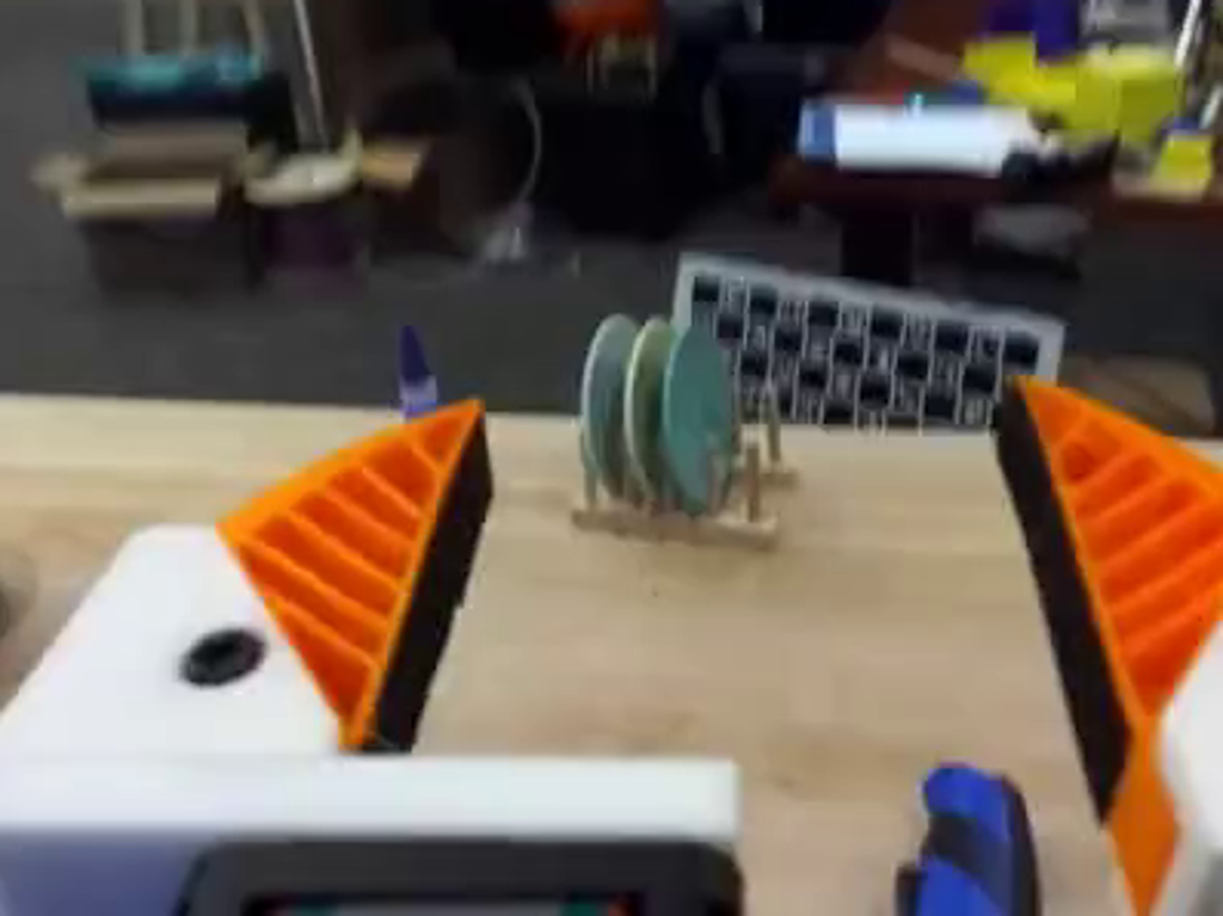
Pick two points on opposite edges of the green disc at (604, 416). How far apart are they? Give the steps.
True size: about 9.8 cm
Edges: (599, 480), (612, 317)
Size in the image = sqrt((612 - 599)^2 + (480 - 317)^2) = 164 px
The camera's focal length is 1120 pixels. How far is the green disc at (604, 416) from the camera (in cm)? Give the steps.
Depth = focal length * true size / size in the image = 1120 * 9.8 / 164 = 66.9 cm
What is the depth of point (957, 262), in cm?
312.7
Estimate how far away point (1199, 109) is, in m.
1.637
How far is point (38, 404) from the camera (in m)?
0.847
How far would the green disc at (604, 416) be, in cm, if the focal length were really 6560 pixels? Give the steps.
Depth = focal length * true size / size in the image = 6560 * 9.8 / 164 = 392.0 cm
